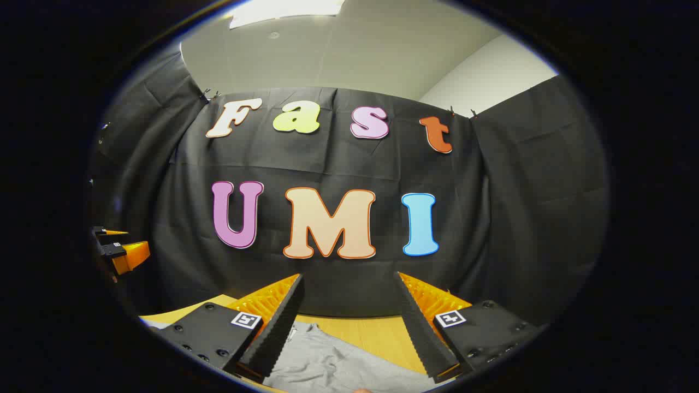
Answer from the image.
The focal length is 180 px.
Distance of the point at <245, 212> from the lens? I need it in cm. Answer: 61.0 centimeters
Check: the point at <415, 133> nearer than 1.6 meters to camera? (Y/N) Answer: Y
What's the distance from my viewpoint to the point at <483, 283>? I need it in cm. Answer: 64.6 centimeters
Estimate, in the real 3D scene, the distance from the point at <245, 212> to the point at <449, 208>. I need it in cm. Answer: 91.8 centimeters
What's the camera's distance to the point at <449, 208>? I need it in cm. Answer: 76.2 centimeters
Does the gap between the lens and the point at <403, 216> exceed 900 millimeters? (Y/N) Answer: N
